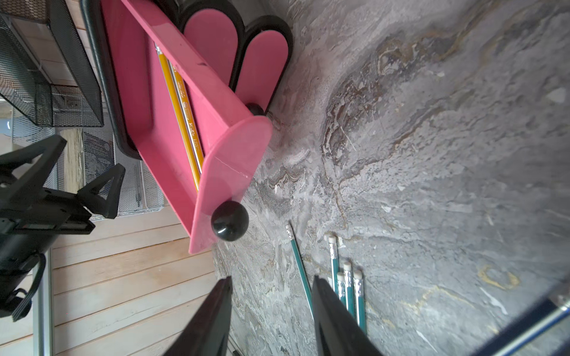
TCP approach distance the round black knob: 2.3 in
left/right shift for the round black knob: Left: 1.4 in
